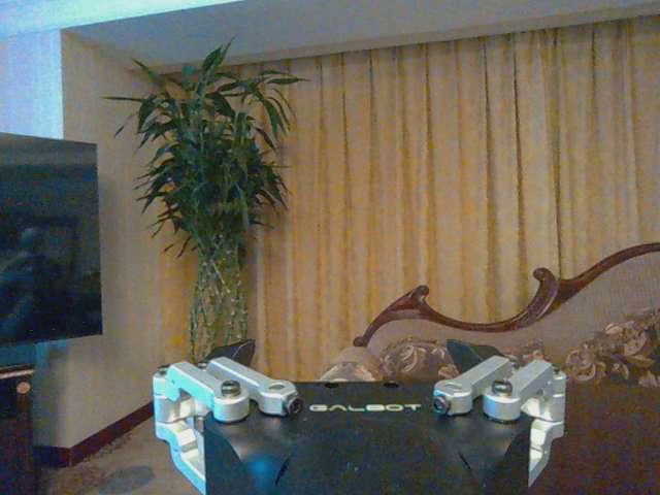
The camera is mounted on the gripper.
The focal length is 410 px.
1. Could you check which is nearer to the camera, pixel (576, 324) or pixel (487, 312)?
pixel (576, 324)
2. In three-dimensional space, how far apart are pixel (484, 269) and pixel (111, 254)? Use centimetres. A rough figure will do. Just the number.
224
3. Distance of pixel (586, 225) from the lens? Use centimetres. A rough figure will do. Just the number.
236
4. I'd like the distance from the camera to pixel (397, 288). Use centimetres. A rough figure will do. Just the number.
253
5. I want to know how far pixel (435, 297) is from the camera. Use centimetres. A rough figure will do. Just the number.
248
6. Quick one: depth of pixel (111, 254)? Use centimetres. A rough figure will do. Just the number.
244
